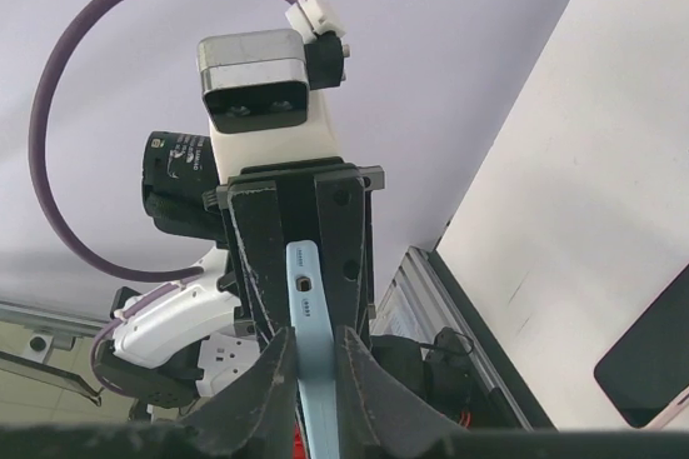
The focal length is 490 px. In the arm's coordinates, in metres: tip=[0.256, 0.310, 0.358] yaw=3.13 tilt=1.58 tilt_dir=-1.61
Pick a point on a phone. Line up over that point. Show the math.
Phone: pixel (663, 362)
Spot straight below the gripper: right of the image
Offset right in the image ≈ -0.090 m
Offset up in the image ≈ 0.117 m
Image right, in the arm's axes = (cos(yaw), sin(yaw)) = (cos(3.13), sin(3.13)) = (-1.000, 0.012)
Image up, in the arm's axes = (-sin(yaw), cos(yaw)) = (-0.012, -1.000)
Move = offset right × image right + offset up × image up = -0.090 × (-1.000, 0.012) + 0.117 × (-0.012, -1.000) = (0.089, -0.118) m
Target = tip + move = (0.256, 0.310) + (0.089, -0.118) = (0.345, 0.192) m
Distance to move = √(0.089² + (-0.118)²) = 0.148 m
Lined up already (within 0.02 m)? 0.148 ≥ 0.02, so no
